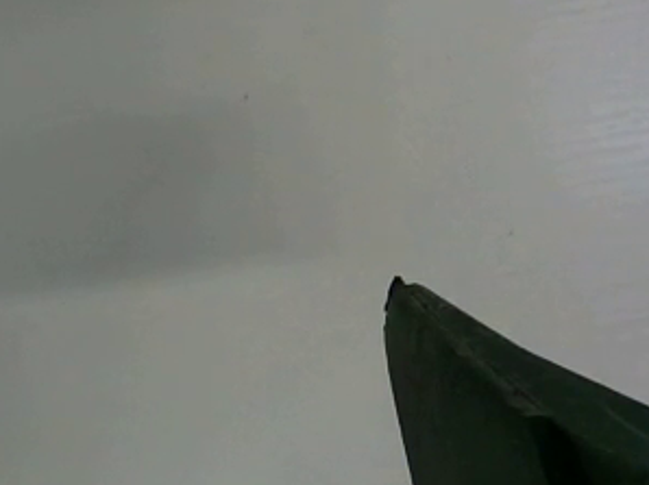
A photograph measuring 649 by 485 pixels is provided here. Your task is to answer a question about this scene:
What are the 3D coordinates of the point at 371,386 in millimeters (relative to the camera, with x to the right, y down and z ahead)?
(14, 44, 272)

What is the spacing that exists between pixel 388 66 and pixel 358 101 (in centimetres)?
1.2

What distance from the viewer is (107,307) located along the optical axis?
0.844 feet

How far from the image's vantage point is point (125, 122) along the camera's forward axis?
0.737ft

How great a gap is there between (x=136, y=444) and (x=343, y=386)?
7.5 cm

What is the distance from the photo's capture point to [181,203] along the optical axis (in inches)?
9.35

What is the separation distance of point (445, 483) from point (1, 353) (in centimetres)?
19.0

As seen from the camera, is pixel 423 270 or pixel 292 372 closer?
pixel 423 270

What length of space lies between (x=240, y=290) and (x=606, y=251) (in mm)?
102

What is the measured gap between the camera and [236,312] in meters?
0.258

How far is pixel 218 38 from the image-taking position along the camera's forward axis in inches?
8.36

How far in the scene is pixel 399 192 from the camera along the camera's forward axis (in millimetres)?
235

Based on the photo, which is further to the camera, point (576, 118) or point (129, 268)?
point (129, 268)

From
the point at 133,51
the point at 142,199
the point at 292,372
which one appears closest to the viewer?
the point at 133,51

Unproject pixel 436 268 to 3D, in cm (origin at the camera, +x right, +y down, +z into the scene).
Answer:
(3.1, 0.7, 24.8)

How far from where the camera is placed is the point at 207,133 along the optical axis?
8.90 inches

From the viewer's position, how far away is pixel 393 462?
289 millimetres

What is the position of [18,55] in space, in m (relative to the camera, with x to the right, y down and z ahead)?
(-0.080, -0.049, 0.214)

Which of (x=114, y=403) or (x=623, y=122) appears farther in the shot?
(x=114, y=403)

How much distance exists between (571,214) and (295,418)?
10.7 cm

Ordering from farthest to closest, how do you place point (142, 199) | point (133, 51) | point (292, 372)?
1. point (292, 372)
2. point (142, 199)
3. point (133, 51)

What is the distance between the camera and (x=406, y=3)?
208 millimetres

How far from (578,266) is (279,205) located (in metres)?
0.084
